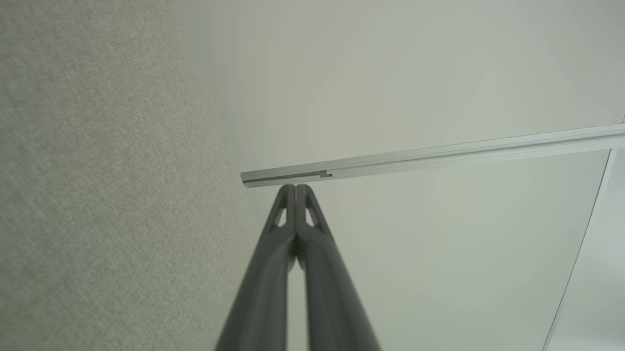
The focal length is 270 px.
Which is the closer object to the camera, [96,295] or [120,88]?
[96,295]

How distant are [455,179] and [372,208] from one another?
9.74 inches

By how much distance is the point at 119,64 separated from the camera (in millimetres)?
203

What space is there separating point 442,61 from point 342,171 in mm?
367

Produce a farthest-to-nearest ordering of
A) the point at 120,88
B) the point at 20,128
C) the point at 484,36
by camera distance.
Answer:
the point at 484,36 > the point at 120,88 > the point at 20,128

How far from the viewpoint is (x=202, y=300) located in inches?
10.37

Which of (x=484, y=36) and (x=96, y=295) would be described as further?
(x=484, y=36)

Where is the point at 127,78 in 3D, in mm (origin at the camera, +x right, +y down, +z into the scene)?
(-152, -80, 209)

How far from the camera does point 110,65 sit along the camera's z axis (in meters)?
0.193

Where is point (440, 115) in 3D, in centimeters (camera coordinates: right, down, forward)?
(32.5, -15.2, 68.1)

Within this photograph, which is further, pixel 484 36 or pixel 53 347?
pixel 484 36

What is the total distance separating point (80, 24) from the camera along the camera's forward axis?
6.72 inches

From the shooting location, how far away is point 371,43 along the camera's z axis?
60.9 centimetres

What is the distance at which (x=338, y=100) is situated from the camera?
0.674 m

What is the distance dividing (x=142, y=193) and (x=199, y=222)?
8.4 centimetres

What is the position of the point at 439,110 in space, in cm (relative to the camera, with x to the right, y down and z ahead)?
(31.8, -16.4, 67.6)

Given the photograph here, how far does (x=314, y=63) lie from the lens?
24.92 inches

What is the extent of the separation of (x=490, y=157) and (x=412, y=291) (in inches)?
21.84

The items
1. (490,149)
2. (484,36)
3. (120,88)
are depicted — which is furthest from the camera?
(490,149)

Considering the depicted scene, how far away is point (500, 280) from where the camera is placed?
2.966ft

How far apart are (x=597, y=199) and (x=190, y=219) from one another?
1067 millimetres

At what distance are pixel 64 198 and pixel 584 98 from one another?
3.092ft

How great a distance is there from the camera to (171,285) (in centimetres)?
22.3
